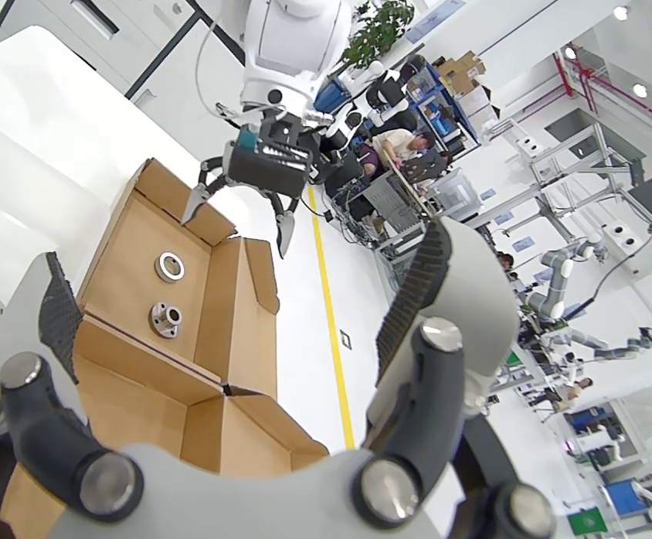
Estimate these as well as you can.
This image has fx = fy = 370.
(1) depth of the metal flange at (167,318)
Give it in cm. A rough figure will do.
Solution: 51 cm.
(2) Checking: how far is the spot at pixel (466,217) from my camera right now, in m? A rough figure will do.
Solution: 4.91 m.
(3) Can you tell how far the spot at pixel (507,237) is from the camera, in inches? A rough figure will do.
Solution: 214 in.
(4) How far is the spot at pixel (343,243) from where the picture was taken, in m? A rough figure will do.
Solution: 3.79 m.
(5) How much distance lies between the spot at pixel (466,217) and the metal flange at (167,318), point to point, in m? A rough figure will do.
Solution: 4.86 m.
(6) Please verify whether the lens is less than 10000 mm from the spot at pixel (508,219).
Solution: Yes.
